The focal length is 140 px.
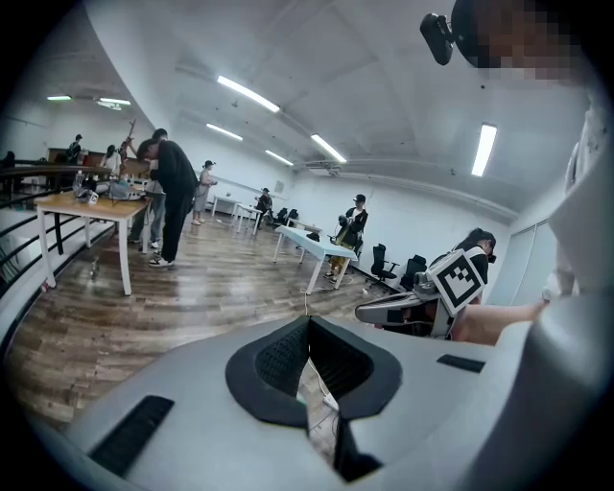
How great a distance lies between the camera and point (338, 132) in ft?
11.538

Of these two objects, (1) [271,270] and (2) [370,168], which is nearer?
(1) [271,270]

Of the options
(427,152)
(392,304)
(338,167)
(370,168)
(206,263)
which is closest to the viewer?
(392,304)

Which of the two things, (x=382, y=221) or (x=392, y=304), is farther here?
(x=382, y=221)

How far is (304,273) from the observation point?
286.3cm

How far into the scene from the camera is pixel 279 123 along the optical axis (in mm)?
3633

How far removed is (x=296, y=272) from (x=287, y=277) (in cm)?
38.6

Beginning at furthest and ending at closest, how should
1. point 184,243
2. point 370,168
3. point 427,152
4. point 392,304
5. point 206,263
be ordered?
point 370,168 → point 427,152 → point 184,243 → point 206,263 → point 392,304

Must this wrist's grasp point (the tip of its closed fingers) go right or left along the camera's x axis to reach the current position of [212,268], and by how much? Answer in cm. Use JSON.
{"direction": "left", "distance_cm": 134.9}

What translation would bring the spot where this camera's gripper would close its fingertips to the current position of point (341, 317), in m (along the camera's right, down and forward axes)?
(0.434, 0.924, 1.669)

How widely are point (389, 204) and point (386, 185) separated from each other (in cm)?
65.2

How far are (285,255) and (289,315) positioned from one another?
2.113 m

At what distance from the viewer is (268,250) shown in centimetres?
344.4

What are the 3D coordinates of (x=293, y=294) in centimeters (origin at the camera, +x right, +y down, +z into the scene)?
(-20.5, 71.5, 197.8)

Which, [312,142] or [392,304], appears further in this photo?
[312,142]

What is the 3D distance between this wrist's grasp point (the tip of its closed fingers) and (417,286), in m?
0.193

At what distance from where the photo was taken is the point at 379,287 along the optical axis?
353.4cm

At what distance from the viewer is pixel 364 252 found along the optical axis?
421.3cm

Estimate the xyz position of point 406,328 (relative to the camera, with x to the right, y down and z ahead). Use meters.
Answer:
(0.150, 0.128, 0.178)

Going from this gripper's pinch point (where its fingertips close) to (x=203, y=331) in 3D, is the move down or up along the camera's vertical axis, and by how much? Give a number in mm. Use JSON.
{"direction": "down", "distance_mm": 645}

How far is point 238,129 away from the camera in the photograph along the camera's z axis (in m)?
4.119

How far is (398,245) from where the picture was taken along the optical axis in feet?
11.651

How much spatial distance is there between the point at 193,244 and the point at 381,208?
15.546 ft

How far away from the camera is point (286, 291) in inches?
79.07

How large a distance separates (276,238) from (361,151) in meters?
4.024

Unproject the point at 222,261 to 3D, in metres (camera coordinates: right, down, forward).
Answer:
(-1.360, 0.271, 2.110)

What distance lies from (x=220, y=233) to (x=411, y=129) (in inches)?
205.02
